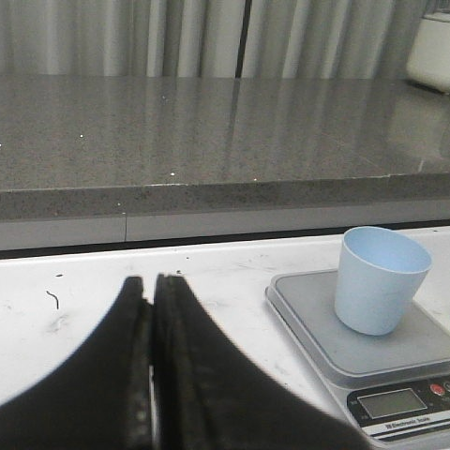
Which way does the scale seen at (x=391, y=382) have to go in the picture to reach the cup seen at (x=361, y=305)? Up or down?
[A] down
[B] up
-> B
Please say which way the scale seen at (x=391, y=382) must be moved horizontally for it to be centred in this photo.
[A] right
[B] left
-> B
